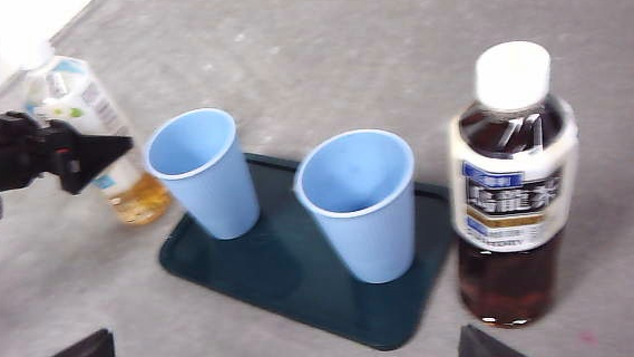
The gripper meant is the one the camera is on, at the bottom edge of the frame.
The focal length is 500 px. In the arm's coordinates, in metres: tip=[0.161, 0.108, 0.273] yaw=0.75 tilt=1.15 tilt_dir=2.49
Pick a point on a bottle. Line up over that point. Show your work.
Bottle: at (514, 141)
Where the gripper would land: below the picture
Error right in the picture: about 0.087 m
Error up in the picture: about 0.131 m
Picture right, in the arm's axes = (cos(yaw), sin(yaw)) = (cos(0.75), sin(0.75)) = (0.732, 0.682)
Picture up, in the arm's axes = (-sin(yaw), cos(yaw)) = (-0.682, 0.732)
Move = error right * picture right + error up * picture up = 0.087 * (0.732, 0.682) + 0.131 * (-0.682, 0.732) = (-0.026, 0.155) m
Target = tip + move = (0.161, 0.108) + (-0.026, 0.155) = (0.135, 0.263) m
Length of the move = sqrt((-0.026)^2 + 0.155^2) = 0.157 m
Lined up already (within 0.02 m)? 0.157 >= 0.02, so no
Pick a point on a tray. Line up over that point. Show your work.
Tray: at (281, 268)
Where the gripper would land: below the picture
Error right in the picture: about -0.091 m
Error up in the picture: about 0.215 m
Picture right, in the arm's axes = (cos(yaw), sin(yaw)) = (cos(0.75), sin(0.75)) = (0.732, 0.682)
Picture up, in the arm's axes = (-sin(yaw), cos(yaw)) = (-0.682, 0.732)
Move = error right * picture right + error up * picture up = -0.091 * (0.732, 0.682) + 0.215 * (-0.682, 0.732) = (-0.213, 0.095) m
Target = tip + move = (0.161, 0.108) + (-0.213, 0.095) = (-0.052, 0.203) m
Length of the move = sqrt((-0.213)^2 + 0.095^2) = 0.233 m
Lined up already (within 0.02 m)? 0.233 >= 0.02, so no
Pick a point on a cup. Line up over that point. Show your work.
Cup: at (355, 180)
Where the gripper would land: below the picture
Error right in the picture: about -0.006 m
Error up in the picture: about 0.240 m
Picture right, in the arm's axes = (cos(yaw), sin(yaw)) = (cos(0.75), sin(0.75)) = (0.732, 0.682)
Picture up, in the arm's axes = (-sin(yaw), cos(yaw)) = (-0.682, 0.732)
Move = error right * picture right + error up * picture up = -0.006 * (0.732, 0.682) + 0.240 * (-0.682, 0.732) = (-0.168, 0.172) m
Target = tip + move = (0.161, 0.108) + (-0.168, 0.172) = (-0.007, 0.280) m
Length of the move = sqrt((-0.168)^2 + 0.172^2) = 0.240 m
Lined up already (within 0.02 m)? 0.240 >= 0.02, so no
